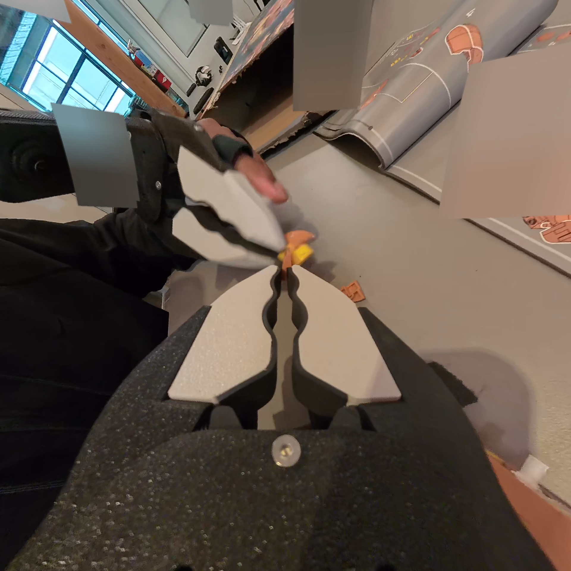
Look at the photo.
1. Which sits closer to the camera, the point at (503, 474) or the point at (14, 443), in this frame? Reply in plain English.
The point at (503, 474) sits closer.
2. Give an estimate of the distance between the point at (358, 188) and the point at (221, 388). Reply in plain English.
Somewhere around 20.4 cm.
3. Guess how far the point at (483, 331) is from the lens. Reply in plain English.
The point at (483, 331) sits about 11.8 cm away.
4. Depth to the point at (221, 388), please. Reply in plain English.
6.5 cm or so.
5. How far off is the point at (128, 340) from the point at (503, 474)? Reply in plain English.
Roughly 34.0 cm.
